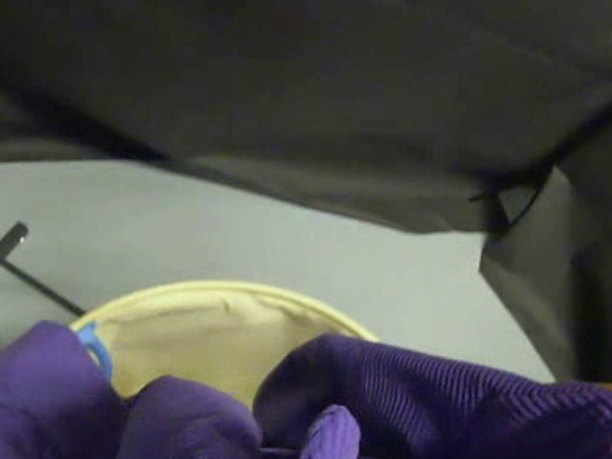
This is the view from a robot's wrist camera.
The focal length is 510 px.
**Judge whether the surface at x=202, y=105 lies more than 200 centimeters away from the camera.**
no

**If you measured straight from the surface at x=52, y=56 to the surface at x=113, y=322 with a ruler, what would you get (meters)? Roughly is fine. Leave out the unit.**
0.53

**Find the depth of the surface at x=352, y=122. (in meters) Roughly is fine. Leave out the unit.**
0.90

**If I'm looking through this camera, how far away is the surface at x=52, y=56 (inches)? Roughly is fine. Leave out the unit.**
26

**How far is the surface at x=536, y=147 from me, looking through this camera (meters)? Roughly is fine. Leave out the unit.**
1.02

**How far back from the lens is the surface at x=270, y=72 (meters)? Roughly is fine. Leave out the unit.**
0.76

